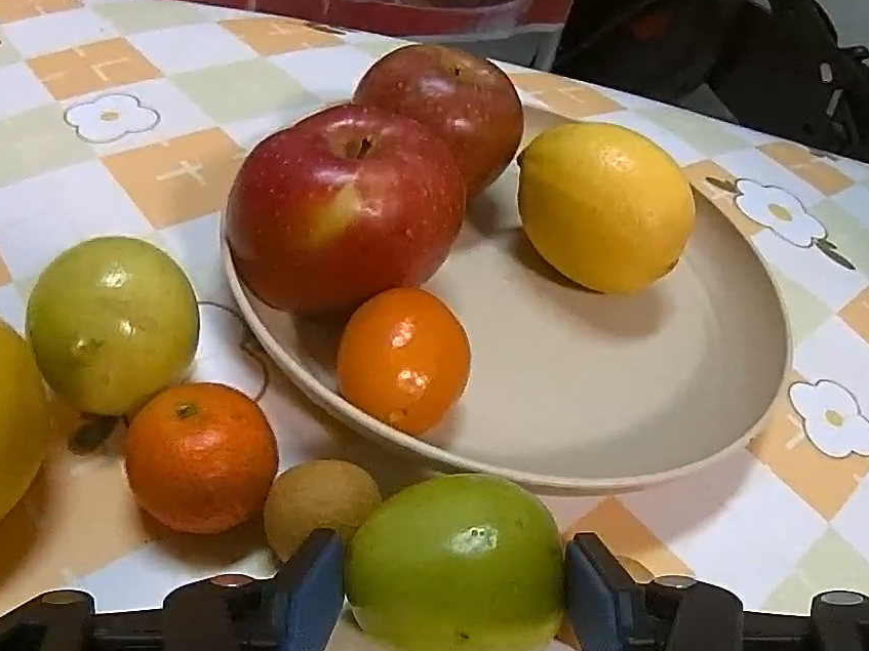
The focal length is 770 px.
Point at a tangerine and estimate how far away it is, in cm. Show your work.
Position in the image: (200, 449)
Opposite edges: (201, 382), (201, 533)
Apparent size = 533 - 382 = 151 px
Real size ≈ 3.6 cm
Depth = focal length * real size / apparent size = 770 * 3.6 / 151 = 18.4 cm
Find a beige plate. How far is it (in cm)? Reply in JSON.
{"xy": [588, 393], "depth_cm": 24.0}
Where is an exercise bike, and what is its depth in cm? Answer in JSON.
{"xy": [662, 18], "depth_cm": 117.4}
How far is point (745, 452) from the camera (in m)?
0.242
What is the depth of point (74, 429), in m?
0.192
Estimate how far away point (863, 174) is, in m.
0.439
